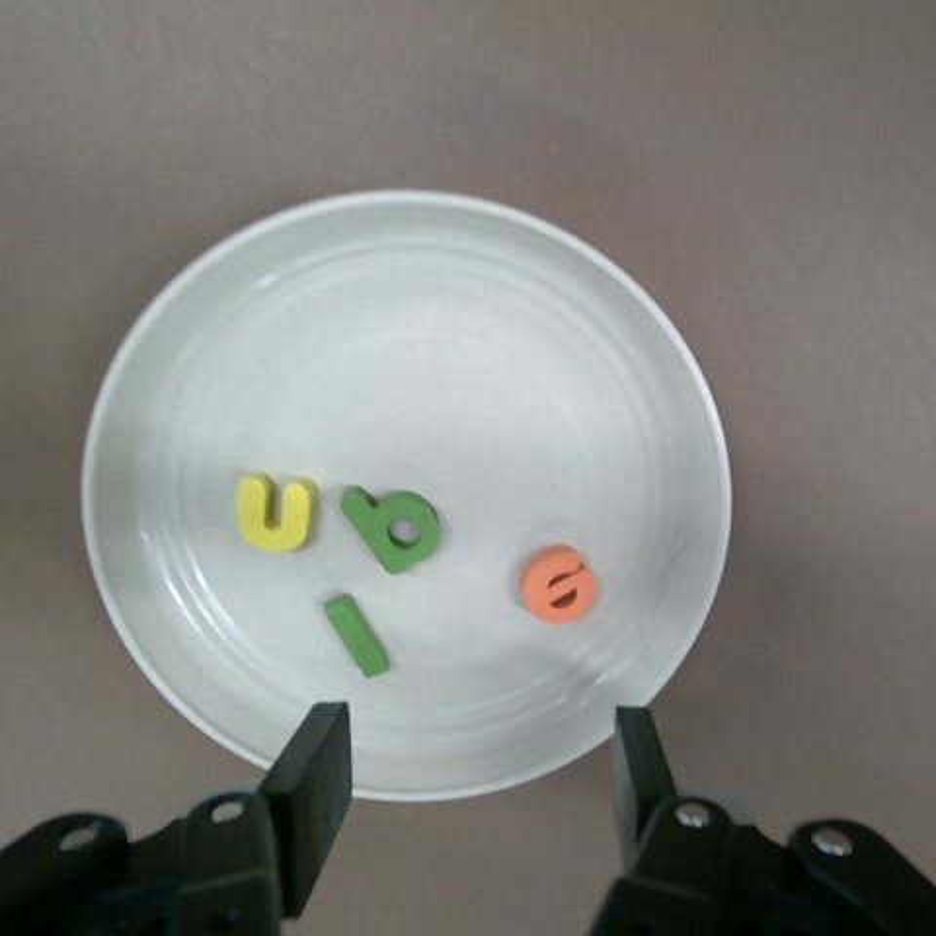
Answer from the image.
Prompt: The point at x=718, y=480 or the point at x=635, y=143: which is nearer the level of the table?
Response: the point at x=635, y=143

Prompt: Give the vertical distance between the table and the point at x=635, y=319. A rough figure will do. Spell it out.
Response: two centimetres

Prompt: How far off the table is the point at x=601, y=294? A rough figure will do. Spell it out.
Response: two centimetres

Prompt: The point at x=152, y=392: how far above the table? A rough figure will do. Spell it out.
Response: two centimetres

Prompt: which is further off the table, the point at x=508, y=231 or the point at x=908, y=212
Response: the point at x=508, y=231

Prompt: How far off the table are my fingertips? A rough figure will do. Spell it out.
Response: eleven centimetres

